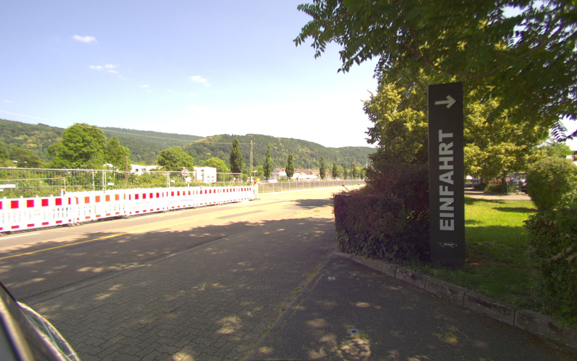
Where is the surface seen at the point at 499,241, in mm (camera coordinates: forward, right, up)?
(6238, 4471, -1244)

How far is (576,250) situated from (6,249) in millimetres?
11818

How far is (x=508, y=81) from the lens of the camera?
3.55 metres

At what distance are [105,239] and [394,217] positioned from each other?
7506mm

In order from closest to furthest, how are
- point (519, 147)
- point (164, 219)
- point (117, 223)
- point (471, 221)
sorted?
point (471, 221) → point (117, 223) → point (164, 219) → point (519, 147)

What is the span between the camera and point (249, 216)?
13.3 metres

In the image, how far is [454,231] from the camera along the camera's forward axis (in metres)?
4.69

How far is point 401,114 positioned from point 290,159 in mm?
31722

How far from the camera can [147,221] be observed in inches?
455

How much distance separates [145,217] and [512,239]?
1268cm

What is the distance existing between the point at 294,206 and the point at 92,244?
11657mm

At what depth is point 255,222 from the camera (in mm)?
11587

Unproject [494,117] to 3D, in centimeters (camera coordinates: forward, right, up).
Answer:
(396, 278, 79)

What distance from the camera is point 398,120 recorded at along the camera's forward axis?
16223mm

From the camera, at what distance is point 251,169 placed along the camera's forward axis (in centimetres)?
5991

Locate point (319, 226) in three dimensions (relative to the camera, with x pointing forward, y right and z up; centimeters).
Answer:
(961, 114, -146)

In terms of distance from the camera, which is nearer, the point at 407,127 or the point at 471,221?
the point at 471,221

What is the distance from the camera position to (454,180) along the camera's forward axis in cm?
476

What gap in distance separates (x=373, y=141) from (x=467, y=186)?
13114mm

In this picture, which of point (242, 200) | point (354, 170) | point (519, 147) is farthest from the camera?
point (354, 170)

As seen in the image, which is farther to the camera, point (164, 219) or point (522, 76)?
point (164, 219)

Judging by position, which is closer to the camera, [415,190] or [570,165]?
[415,190]

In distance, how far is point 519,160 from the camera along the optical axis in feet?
49.2
